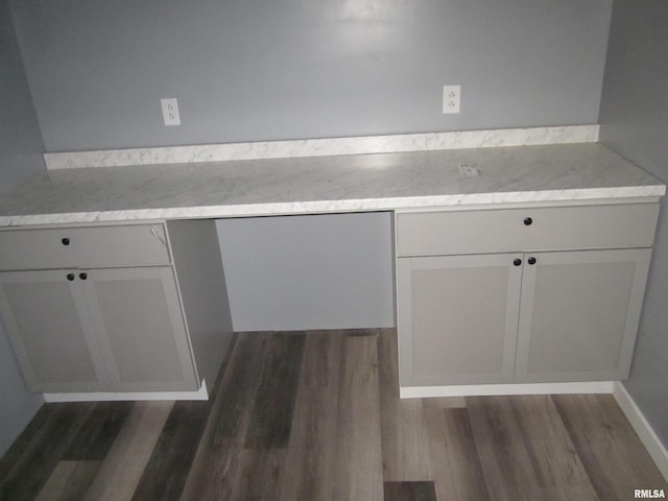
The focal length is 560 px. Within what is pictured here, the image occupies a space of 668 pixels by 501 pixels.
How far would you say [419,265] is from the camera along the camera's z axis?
2.03m

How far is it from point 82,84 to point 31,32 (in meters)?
0.27

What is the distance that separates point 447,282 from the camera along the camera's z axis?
206 cm

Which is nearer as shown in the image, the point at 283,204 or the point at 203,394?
the point at 283,204

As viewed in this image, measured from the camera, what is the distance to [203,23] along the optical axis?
2287mm

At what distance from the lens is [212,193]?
2086 millimetres

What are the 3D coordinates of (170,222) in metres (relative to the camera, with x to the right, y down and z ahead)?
(-0.60, -0.10, 2.06)

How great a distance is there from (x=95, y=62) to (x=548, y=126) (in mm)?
1927

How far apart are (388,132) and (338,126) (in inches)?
8.5

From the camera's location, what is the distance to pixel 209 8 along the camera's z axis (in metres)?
2.26

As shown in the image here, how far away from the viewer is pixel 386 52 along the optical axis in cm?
230

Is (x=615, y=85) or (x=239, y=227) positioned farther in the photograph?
(x=239, y=227)

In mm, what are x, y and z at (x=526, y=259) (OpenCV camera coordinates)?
(684, 31, 1991)

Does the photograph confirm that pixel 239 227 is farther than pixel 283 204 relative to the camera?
Yes

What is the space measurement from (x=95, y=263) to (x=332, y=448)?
1.12 meters

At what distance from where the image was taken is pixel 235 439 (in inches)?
85.5

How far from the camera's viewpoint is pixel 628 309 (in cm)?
205

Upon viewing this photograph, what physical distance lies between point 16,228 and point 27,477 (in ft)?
3.02

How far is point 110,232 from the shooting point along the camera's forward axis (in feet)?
6.70

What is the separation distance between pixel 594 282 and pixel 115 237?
5.72ft

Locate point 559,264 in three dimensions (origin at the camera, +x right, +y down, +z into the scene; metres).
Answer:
(0.80, 0.05, 1.99)
